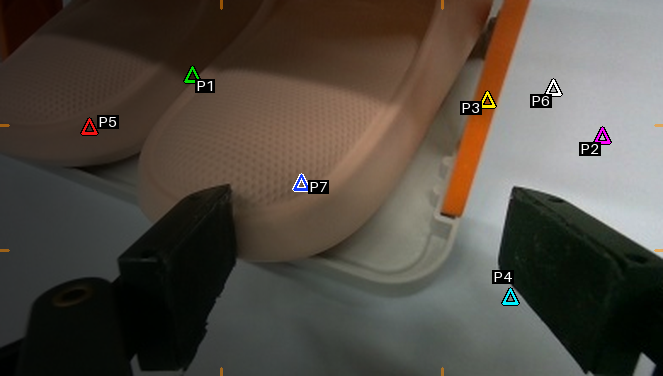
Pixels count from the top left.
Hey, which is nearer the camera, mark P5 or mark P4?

Mark P4.

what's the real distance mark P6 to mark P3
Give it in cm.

Around 9.4 cm.

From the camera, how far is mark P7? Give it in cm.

Around 11.0 cm.

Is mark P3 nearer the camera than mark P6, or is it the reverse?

Mark P3.

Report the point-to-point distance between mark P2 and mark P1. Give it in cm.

Around 18.5 cm.

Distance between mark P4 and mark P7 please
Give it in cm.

Around 7.8 cm.

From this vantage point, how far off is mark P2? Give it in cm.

Around 15.9 cm.

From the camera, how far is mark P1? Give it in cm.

Around 17.2 cm.

